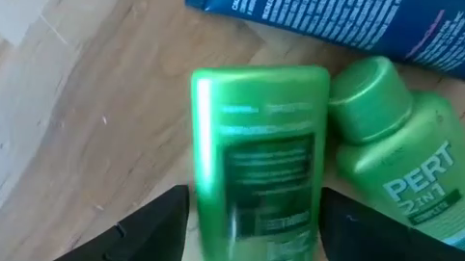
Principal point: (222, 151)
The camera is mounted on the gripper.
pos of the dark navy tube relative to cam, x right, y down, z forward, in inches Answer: (1.2, -1.3, 3.0)
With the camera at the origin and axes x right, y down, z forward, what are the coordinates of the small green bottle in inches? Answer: (0.4, 0.2, 2.9)
